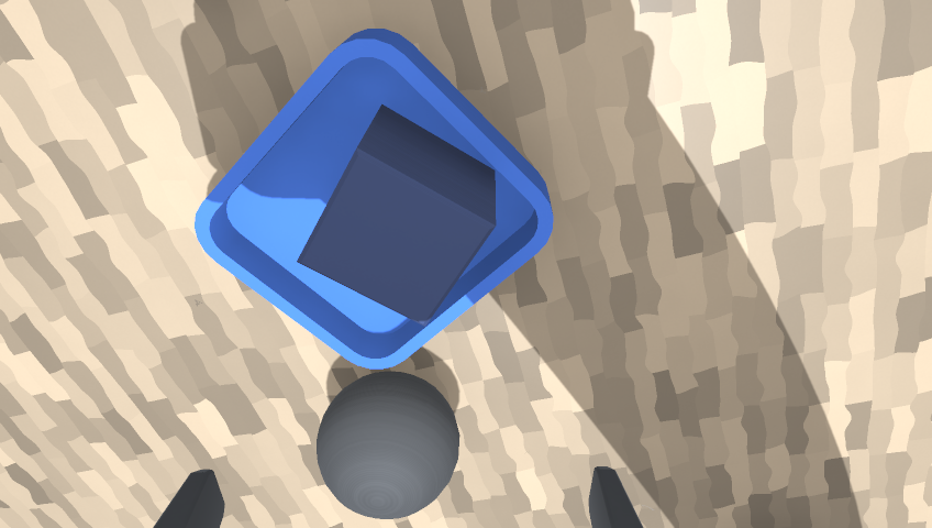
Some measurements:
In the pointing direction, the distance still to close between the jaws and the block is 7.9 cm.
For the ball versus the tray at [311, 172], the item nearer the tool tip is the ball.
Seen from the camera, the spot at [347, 31] lies at a depth of 19.3 cm.
The distance from the fingertips to the spot at [724, 415] is 20.1 cm.
